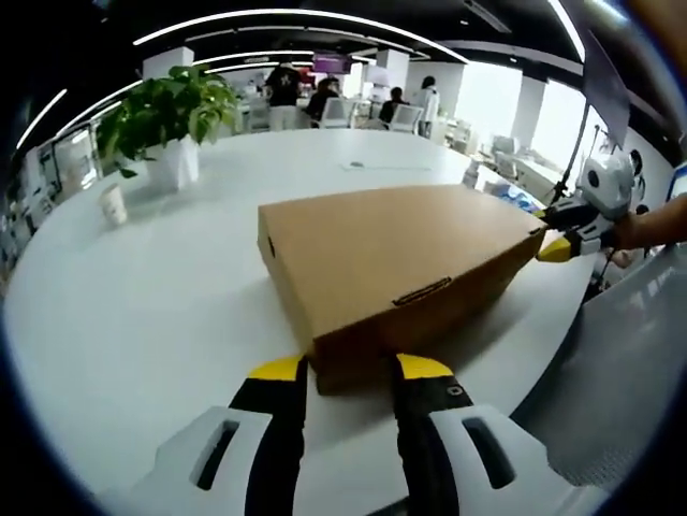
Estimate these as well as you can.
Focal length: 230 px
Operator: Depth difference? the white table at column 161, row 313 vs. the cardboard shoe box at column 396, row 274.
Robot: 59 millimetres
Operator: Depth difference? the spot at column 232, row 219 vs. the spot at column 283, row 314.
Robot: 120 millimetres
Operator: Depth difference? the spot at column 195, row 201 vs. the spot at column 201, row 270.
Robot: 134 millimetres
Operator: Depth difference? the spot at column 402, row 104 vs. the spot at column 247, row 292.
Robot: 2310 millimetres
